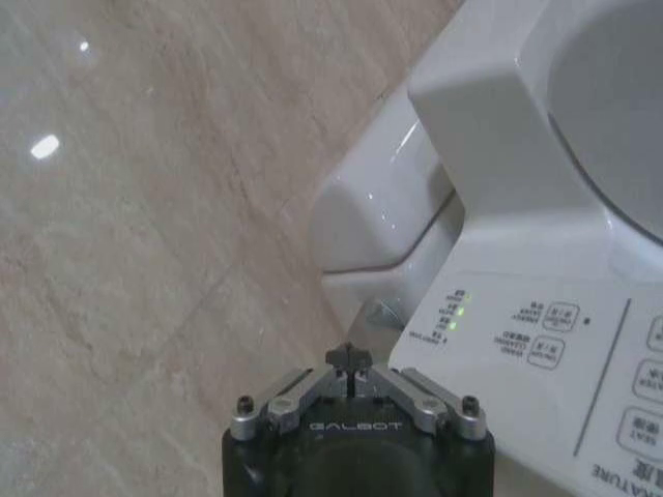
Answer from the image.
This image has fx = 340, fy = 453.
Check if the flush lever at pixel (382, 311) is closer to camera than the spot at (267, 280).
Yes.
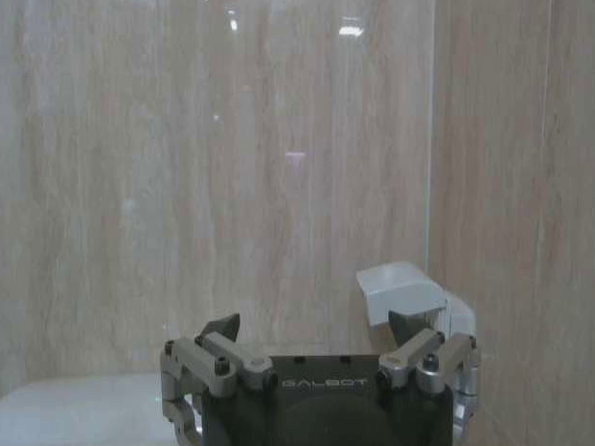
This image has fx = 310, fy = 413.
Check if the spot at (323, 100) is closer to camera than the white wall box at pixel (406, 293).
No.
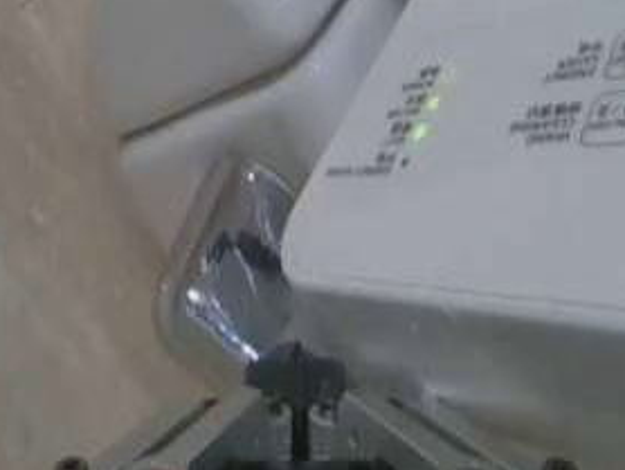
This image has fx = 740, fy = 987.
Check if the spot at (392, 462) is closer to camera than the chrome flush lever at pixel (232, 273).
Yes.
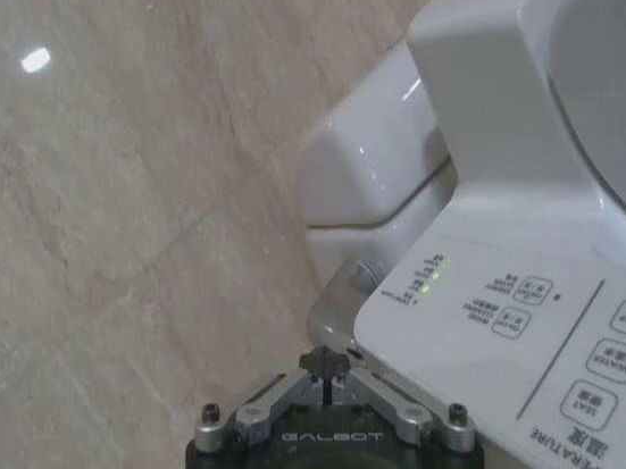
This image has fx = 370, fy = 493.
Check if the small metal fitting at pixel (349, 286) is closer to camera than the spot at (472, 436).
No.
